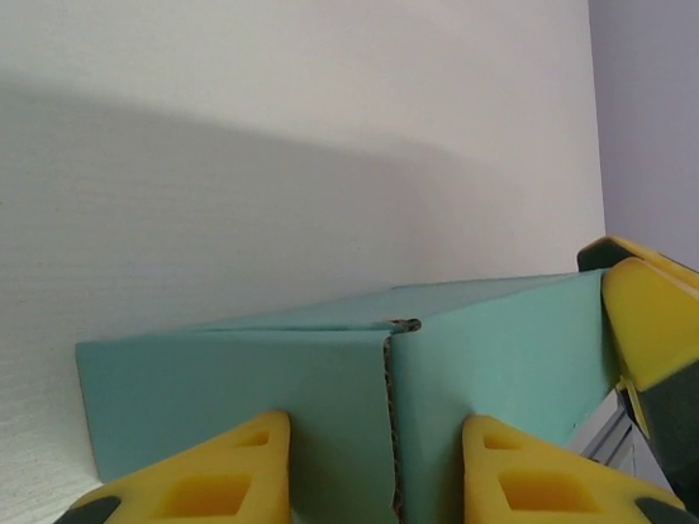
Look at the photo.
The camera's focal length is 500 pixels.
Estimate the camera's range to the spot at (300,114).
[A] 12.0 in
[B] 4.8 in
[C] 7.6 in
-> [C]
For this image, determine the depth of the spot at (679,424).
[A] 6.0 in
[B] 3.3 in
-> [A]
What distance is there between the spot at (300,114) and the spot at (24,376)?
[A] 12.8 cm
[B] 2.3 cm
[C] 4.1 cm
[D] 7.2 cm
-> [A]
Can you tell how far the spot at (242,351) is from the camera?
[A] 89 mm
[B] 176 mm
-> [A]
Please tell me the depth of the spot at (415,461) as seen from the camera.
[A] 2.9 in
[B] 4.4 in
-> [A]
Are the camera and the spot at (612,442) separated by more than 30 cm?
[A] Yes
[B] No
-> [A]
